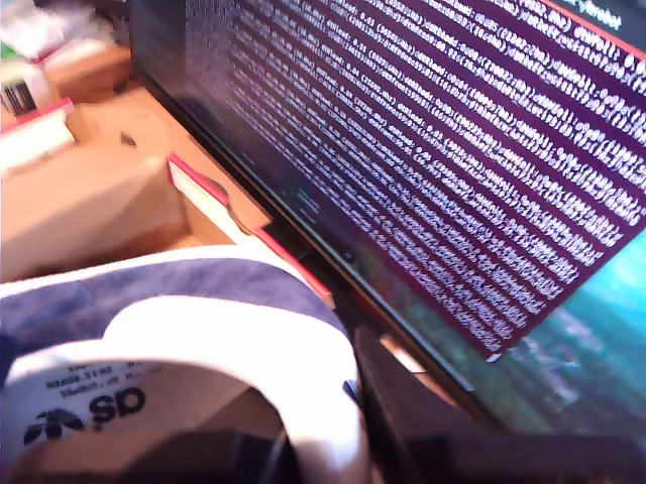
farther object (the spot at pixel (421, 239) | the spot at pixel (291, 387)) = the spot at pixel (421, 239)
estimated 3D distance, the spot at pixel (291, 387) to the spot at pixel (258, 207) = 0.330 m
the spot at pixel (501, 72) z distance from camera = 0.204 m
